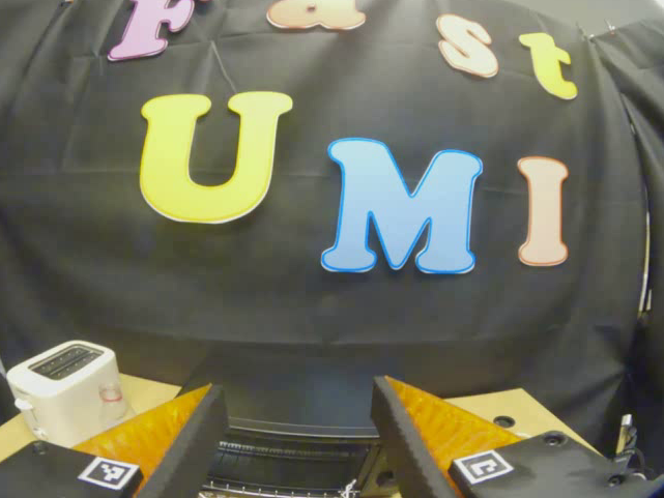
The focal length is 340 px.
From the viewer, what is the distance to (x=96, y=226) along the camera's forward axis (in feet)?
2.022

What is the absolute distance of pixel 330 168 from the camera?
671 millimetres

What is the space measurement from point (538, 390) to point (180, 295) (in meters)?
1.024

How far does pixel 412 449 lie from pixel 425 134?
723mm

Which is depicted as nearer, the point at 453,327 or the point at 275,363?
the point at 275,363

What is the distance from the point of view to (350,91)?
658 mm

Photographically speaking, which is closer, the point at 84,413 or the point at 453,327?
the point at 84,413

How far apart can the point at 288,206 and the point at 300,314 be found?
0.258 meters

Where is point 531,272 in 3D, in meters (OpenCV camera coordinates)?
(0.510, 0.070, 0.729)

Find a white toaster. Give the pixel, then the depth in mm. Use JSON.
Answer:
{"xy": [66, 386], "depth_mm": 353}

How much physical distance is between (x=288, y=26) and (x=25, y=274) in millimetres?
1006

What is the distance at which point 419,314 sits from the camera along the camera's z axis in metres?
0.711

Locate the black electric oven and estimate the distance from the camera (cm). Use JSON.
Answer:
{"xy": [290, 440], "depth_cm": 33.2}

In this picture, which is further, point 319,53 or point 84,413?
point 319,53

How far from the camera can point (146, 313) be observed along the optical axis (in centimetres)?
65.3

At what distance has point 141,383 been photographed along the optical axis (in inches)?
25.64

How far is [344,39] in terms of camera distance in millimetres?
639

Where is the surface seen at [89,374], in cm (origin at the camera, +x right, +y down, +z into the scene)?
(-40.7, 25.4, 42.0)

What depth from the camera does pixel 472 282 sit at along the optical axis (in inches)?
28.16
